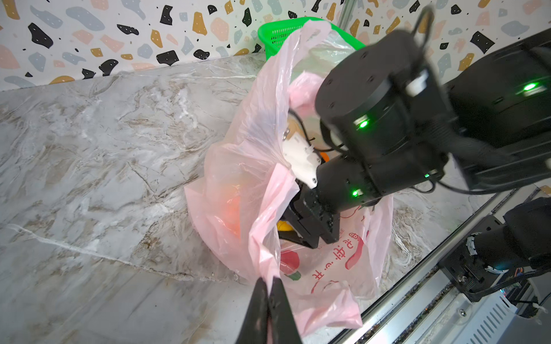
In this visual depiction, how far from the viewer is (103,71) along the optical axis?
1.697ft

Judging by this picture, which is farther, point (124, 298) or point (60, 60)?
point (60, 60)

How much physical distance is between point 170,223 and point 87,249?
11.8 cm

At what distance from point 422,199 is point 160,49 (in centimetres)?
76.2

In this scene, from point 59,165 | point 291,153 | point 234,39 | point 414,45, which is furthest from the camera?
point 234,39

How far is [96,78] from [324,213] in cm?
63.4

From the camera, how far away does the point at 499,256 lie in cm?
33.5

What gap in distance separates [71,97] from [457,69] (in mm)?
1000

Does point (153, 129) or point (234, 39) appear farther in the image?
point (234, 39)

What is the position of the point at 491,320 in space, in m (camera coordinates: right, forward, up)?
(0.364, 0.319, -0.213)

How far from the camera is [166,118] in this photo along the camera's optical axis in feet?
1.482

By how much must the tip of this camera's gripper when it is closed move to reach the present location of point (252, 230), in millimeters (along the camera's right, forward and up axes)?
(-11, 21, 24)

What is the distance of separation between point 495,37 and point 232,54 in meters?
0.709

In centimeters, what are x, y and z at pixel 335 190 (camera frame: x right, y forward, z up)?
(6.5, 20.0, -0.8)

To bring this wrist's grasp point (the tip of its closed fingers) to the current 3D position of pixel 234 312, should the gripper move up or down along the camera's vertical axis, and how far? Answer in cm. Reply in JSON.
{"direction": "down", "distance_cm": 12.6}

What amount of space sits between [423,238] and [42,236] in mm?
656

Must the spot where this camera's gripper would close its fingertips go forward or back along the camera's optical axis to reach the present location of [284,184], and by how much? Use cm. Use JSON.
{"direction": "forward", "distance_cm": 4.2}

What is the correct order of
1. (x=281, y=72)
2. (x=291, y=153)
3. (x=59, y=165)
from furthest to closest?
(x=59, y=165), (x=291, y=153), (x=281, y=72)

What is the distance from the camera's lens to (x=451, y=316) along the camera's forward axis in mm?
315

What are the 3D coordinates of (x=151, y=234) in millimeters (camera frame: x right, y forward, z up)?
(-199, 320, -80)

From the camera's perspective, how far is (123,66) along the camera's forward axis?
53.0 centimetres

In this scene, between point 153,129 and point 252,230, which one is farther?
point 153,129

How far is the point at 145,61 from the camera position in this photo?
0.548 m

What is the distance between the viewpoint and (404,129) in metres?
0.133

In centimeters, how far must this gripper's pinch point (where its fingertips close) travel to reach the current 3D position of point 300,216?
11.8

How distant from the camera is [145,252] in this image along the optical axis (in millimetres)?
304

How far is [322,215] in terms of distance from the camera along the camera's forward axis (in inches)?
8.20
